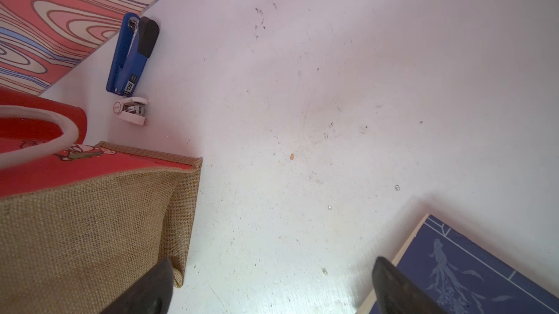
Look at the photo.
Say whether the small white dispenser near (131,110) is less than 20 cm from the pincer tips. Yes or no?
No
